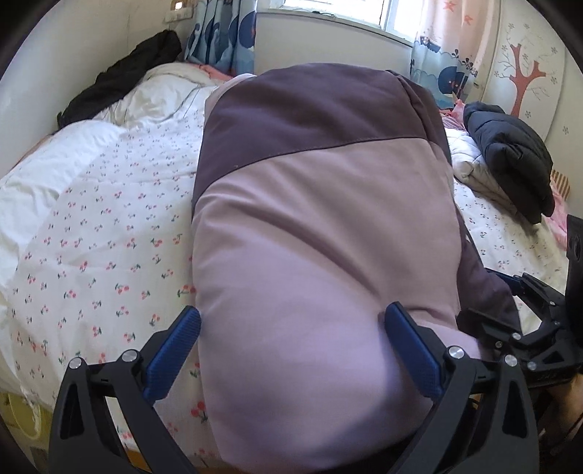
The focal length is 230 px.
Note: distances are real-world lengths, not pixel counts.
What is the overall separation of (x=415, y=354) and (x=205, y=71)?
3.767 ft

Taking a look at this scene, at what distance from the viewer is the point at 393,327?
9.5cm

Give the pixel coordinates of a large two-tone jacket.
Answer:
[321,233]

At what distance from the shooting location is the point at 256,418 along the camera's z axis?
0.08m

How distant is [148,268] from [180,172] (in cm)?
20.3

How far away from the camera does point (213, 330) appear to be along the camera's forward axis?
107 millimetres

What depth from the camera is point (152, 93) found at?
562 millimetres

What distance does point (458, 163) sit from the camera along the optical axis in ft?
1.54

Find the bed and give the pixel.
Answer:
(93, 256)

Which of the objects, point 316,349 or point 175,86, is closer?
point 316,349

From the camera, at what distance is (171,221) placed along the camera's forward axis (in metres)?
0.26

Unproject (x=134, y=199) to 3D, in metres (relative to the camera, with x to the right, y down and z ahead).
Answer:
(-0.246, -0.062, 0.289)

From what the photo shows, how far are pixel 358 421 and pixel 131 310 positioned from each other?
0.21 m

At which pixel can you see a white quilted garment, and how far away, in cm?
(472, 164), 43.7 cm

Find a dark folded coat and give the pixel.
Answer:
(512, 160)

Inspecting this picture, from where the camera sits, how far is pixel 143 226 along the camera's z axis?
0.824ft

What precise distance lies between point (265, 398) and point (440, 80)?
1.59 m

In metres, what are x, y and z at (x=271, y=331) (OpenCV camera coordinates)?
(-0.009, 0.042, 0.096)

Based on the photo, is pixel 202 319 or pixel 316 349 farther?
pixel 202 319

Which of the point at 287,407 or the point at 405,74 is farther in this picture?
the point at 405,74

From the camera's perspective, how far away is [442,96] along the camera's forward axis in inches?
37.42
